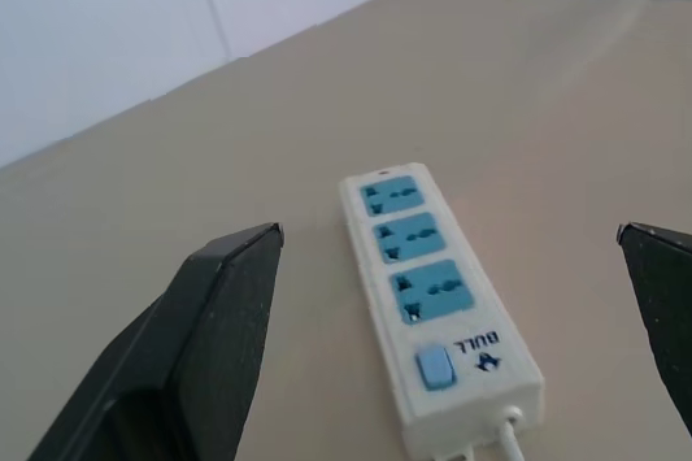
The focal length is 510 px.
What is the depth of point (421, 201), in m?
0.294
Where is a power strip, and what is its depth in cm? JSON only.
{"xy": [468, 383], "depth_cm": 19.5}
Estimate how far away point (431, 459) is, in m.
0.212
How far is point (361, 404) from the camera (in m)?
0.244
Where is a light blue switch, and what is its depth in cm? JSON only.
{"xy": [435, 365], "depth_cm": 20.0}
